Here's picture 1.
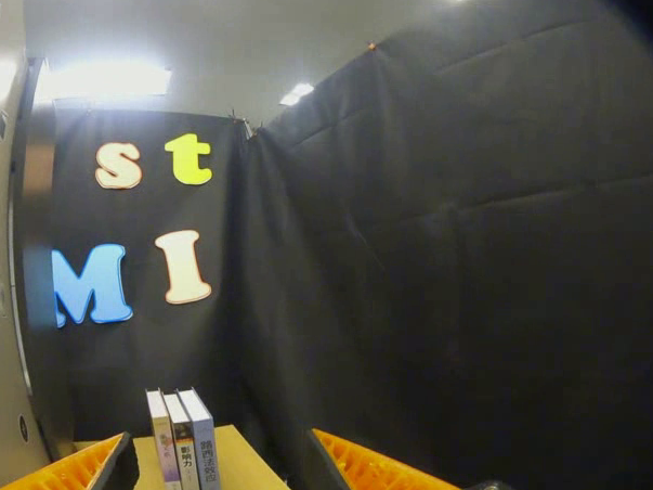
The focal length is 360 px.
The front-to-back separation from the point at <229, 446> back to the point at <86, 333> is 17.8 centimetres.
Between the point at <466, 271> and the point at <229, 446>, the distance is 69.8 centimetres.
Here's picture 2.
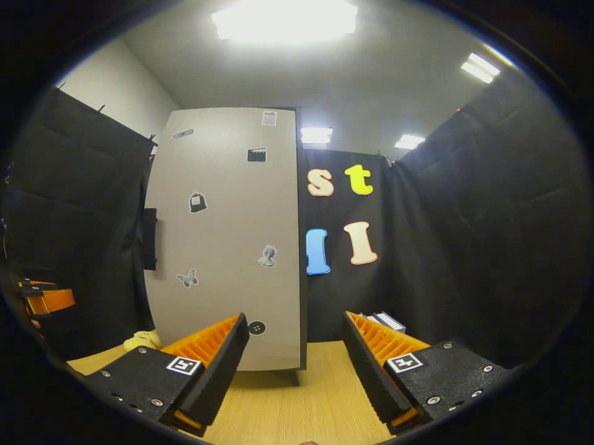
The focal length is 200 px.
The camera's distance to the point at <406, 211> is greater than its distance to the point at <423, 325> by 38.4 centimetres.
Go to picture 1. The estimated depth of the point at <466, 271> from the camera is 67.0 centimetres.
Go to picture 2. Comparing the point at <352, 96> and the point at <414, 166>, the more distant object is the point at <352, 96>.
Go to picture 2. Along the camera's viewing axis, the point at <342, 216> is 120.0 centimetres out.
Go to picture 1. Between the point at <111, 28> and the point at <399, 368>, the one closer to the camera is the point at <399, 368>.
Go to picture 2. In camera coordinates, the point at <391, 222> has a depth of 115.0 centimetres.
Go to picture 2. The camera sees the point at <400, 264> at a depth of 99.2 centimetres.
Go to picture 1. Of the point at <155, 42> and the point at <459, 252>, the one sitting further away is the point at <155, 42>.
